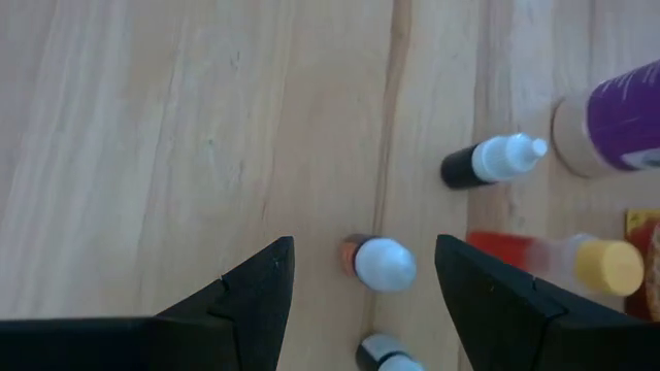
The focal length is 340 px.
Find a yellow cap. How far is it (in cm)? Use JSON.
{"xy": [578, 261], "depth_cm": 10.3}
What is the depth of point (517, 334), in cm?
6.6
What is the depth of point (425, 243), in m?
0.154
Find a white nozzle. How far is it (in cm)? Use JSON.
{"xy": [493, 163], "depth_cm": 12.7}
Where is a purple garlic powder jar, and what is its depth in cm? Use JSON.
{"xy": [608, 130], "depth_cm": 14.7}
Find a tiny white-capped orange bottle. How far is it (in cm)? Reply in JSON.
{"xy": [382, 264], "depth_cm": 10.8}
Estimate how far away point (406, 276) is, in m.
0.103
